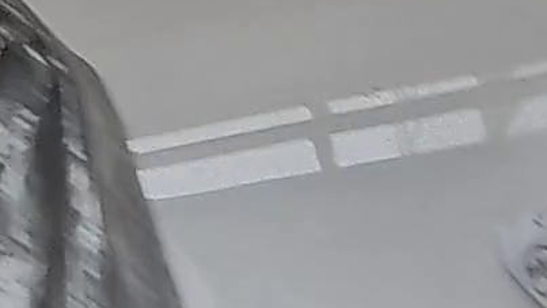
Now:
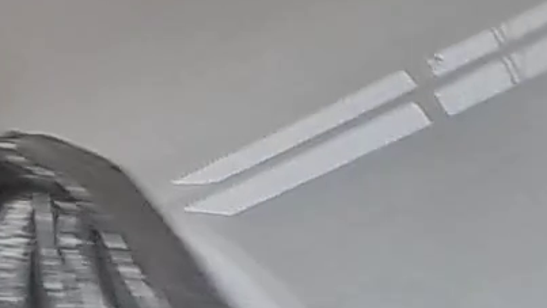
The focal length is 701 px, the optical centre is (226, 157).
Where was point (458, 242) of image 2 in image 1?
[352, 281]
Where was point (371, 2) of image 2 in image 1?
[321, 15]
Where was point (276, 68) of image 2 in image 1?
[205, 57]
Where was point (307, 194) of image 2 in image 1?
[205, 194]
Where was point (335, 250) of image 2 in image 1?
[221, 259]
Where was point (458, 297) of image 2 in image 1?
out of view
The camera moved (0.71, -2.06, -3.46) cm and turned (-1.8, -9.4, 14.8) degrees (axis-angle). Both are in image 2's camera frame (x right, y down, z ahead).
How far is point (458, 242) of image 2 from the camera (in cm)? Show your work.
In image 1: (352, 281)
Lens distortion: too large to triangulate
Depth ~ 38.5 cm
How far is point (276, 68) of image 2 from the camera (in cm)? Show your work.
In image 1: (205, 57)
Lens distortion: small
Corrected for the turn = (205, 57) rotated by (1.8, 9.4, -14.8) degrees = (291, 28)
Disparity in y = 28 - 68 = -40 px
Pixels from centre = 28 - 157 = -129 px
Depth = (focal length * move down - pixels from centre * move ahead) / disparity = (701 * (-2.06) - (-129) * (-3.46)) / (-40) = (-1444.06 - 446.34) / (-40) = -1890.4 / (-40) = 47.3 cm
